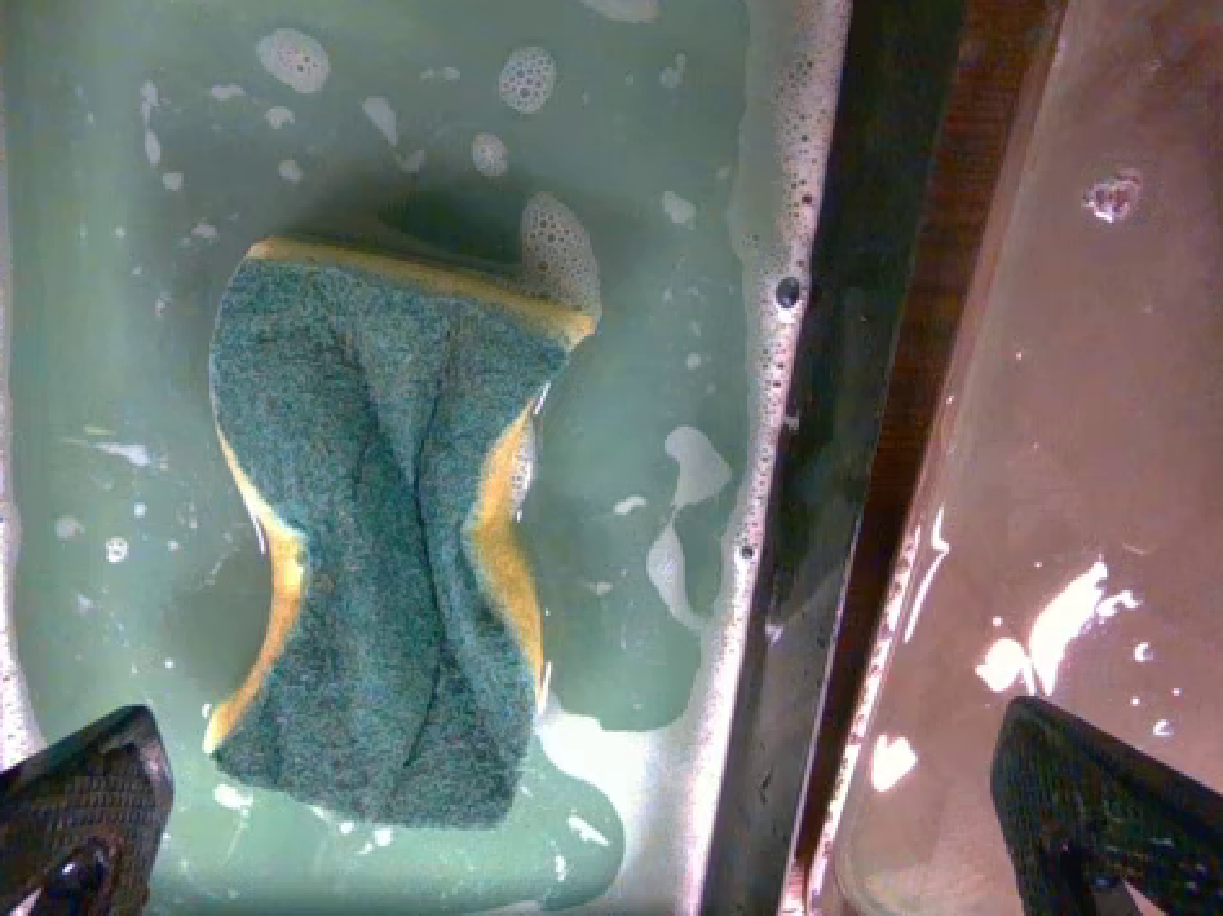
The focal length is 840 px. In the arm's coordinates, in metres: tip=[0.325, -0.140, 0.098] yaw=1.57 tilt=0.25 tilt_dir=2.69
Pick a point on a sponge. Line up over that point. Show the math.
Sponge: pixel (386, 358)
Going straight down, the gripper lands at: (540, 499)
Error right in the picture ≈ -0.029 m
Error up in the picture ≈ 0.035 m
Picture right, in the arm's axes = (cos(yaw), sin(yaw)) = (cos(1.57), sin(1.57)) = (0.001, 1.000)
Picture up, in the arm's axes = (-sin(yaw), cos(yaw)) = (-1.000, 0.001)
Move = error right × picture right + error up × picture up = -0.029 × (0.001, 1.000) + 0.035 × (-1.000, 0.001) = (-0.035, -0.029) m
Target = tip + move = (0.325, -0.140) + (-0.035, -0.029) = (0.290, -0.169) m
Length of the move = √((-0.035)² + (-0.029)²) = 0.045 m
Already lined up (within 0.02 m)? 0.045 ≥ 0.02, so no
